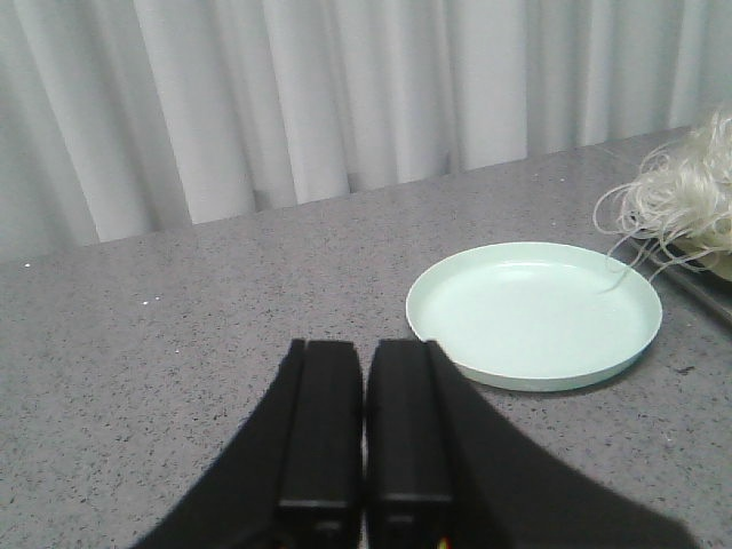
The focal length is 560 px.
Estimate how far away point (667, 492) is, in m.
0.29
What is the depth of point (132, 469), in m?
0.36
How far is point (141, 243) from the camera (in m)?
0.69
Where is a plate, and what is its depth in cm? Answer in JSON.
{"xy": [527, 315], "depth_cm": 44.0}
